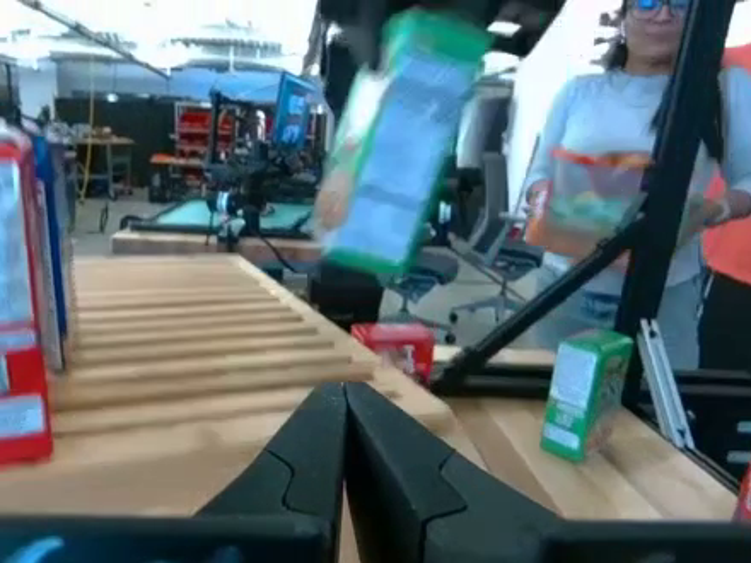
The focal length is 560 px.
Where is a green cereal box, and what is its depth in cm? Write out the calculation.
Pixel: (594, 352)
Endpoints: (569, 460), (599, 330)
Span in pixels = sqrt((599 - 569)^2 + (460 - 330)^2) = 133 px
Actual span: about 13.3 cm
Distance = focal length * actual span / span in pixels = 560 * 13.3 / 133 = 56.0 cm
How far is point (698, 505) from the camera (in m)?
0.491
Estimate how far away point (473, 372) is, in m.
0.682
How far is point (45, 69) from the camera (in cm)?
475.2
